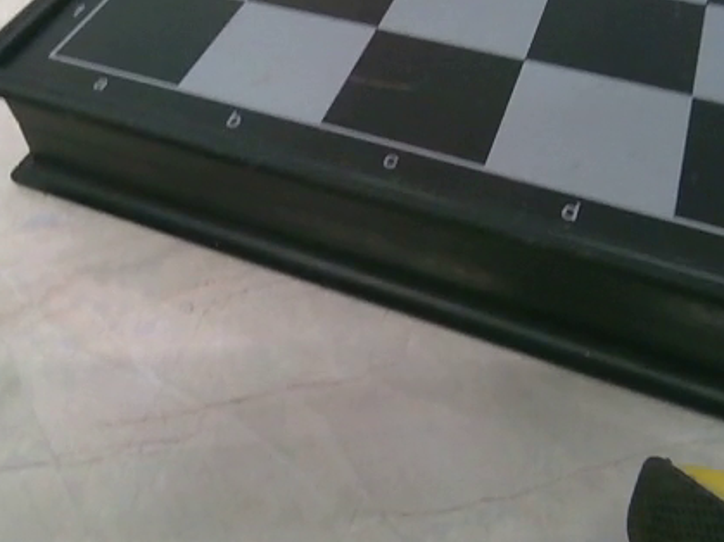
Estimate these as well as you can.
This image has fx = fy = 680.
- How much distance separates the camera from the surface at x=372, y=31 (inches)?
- about 7.2 inches
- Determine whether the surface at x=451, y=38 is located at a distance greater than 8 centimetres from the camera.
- yes
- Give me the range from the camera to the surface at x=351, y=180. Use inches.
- about 6.0 inches
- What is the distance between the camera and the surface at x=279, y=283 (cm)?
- about 18.4 centimetres
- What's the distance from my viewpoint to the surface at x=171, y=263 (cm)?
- about 18.7 centimetres
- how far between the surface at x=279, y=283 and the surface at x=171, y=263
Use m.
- about 0.031 metres
